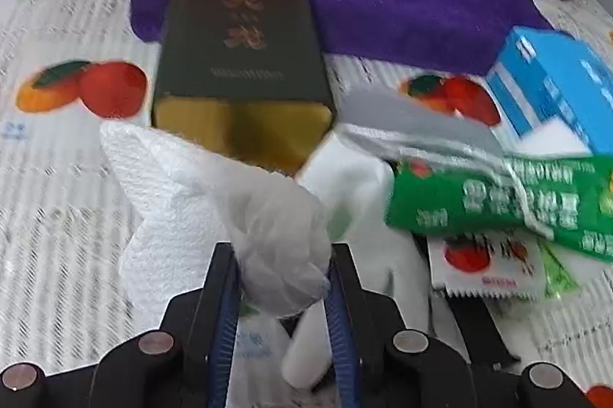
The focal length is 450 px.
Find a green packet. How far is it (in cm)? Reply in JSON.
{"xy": [515, 206], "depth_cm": 18.1}
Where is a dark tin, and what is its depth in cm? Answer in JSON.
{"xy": [244, 67], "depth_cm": 19.3}
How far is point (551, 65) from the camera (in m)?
0.259
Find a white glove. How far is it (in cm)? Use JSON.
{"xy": [281, 257], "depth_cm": 10.7}
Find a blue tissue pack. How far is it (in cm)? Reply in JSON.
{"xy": [589, 103], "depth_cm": 23.8}
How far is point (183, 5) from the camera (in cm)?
21.9
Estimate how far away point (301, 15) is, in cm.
22.8
